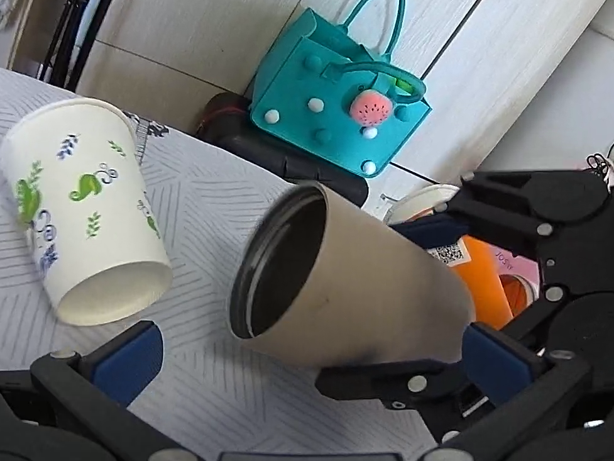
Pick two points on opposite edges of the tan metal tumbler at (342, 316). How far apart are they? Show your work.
True span: about 6.5 cm
Endpoints: (311, 366), (396, 232)
Apparent span = sqrt((396 - 311)^2 + (366 - 232)^2) = 159 px
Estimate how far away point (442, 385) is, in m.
0.150
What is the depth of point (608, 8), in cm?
99.9
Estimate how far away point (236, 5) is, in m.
0.824
